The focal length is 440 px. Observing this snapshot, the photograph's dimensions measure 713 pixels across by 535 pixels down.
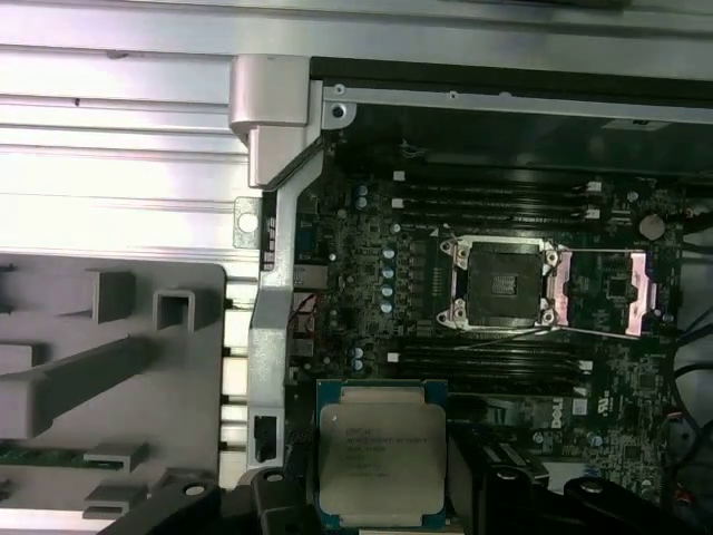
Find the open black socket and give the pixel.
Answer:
[502, 279]

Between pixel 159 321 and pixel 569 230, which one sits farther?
pixel 569 230

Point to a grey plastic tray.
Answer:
[100, 346]

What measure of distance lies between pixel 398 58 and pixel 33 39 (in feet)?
0.966

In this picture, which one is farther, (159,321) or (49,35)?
(49,35)

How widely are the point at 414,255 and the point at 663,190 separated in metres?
0.207

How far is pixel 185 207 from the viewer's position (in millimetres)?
358

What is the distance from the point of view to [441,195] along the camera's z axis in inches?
13.49

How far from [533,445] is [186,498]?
327 mm

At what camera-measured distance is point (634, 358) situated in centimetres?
35.1

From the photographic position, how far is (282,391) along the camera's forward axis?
0.640ft

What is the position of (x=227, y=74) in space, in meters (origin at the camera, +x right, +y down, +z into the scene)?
(-0.104, -0.161, 0.355)

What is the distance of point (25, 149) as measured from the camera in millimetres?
355

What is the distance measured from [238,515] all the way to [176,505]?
14mm

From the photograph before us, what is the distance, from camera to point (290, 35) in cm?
35.4

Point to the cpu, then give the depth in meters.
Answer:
(381, 457), 0.144 meters

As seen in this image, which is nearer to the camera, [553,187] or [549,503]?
[549,503]

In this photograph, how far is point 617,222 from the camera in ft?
1.140

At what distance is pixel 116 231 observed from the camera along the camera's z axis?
358 millimetres

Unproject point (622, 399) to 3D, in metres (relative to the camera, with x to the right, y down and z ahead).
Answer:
(0.215, 0.102, 0.352)
